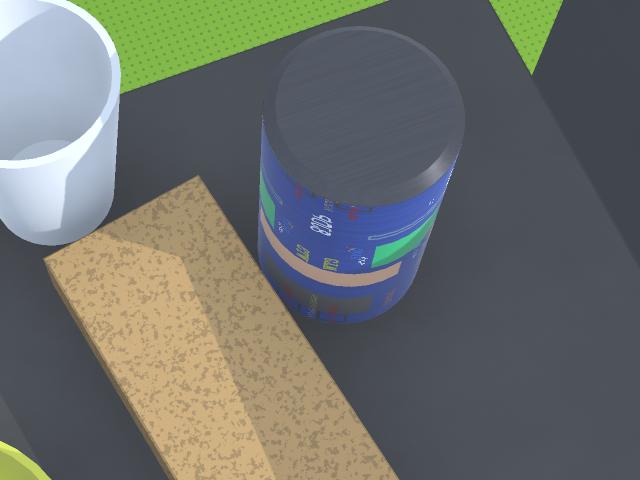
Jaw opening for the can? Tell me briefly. Probably around 6.5 centimetres.
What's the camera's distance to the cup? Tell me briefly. 51.5 centimetres from the camera.
